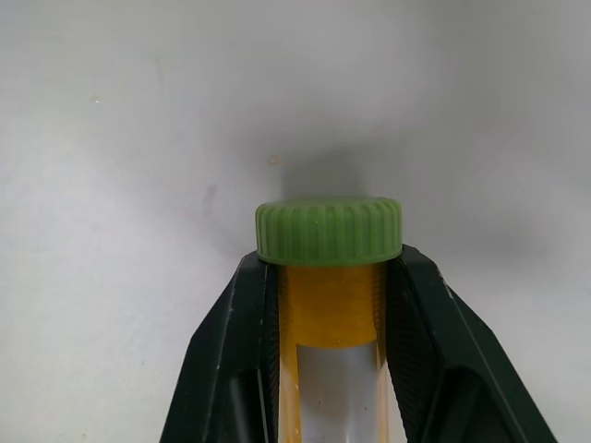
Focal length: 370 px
What's the depth to the yellow tube seen at <329, 304>? In cm, please.
About 8.1 centimeters
camera to point <40, 397> distance pls
In cm, please.
About 11.3 centimeters
please estimate depth for point <271, 147>
In cm, please.
About 9.7 centimeters
how far apart the yellow tube seen at <329, 304> and point <368, 427>
In cm, please.
About 4.3 centimeters
What's the depth of point <69, 283> in this frame? In cm, please.
About 10.7 centimeters
How far is point <40, 397> away from point <315, 43>? In cm, please.
About 13.3 centimeters
How far would I have to move to get from point <128, 242> to point <271, 147> in a straight line? In cm, please.
About 4.9 centimeters
Find the distance between point <69, 283> and point <440, 101>. In cm, please.
About 11.6 centimeters
